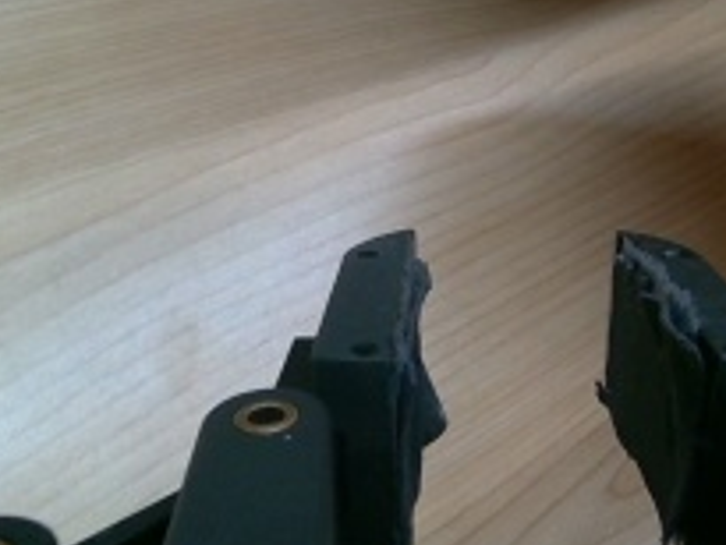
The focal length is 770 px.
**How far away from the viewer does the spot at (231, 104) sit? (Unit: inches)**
8.3 in

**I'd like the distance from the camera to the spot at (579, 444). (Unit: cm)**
20.0 cm

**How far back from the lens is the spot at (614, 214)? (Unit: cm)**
23.6 cm

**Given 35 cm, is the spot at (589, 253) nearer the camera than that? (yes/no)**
Yes

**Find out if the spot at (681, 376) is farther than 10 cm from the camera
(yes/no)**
No

